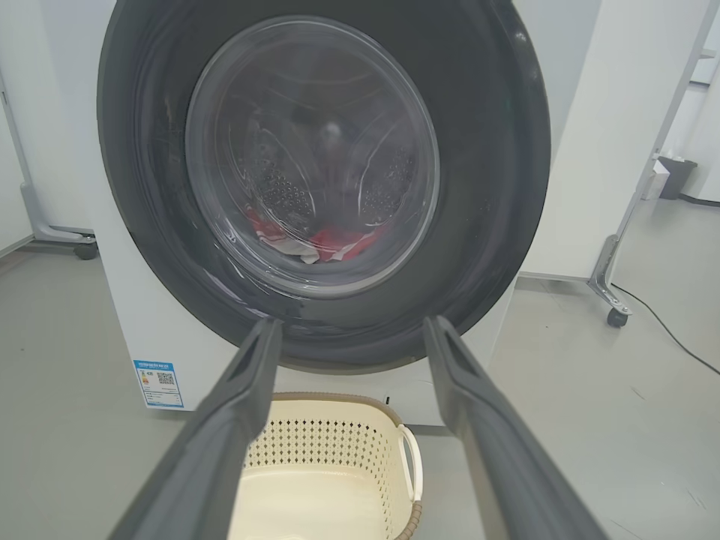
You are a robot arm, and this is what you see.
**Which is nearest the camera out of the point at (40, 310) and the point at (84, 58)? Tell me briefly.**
The closer one is the point at (84, 58).

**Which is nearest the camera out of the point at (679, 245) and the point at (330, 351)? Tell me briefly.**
The closer one is the point at (330, 351).

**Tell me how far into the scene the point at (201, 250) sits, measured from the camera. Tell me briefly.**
Close to 44.4 cm.

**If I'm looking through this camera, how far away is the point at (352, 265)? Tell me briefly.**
48.9 cm, roughly.

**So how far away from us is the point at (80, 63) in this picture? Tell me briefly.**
The depth is 36.0 cm.

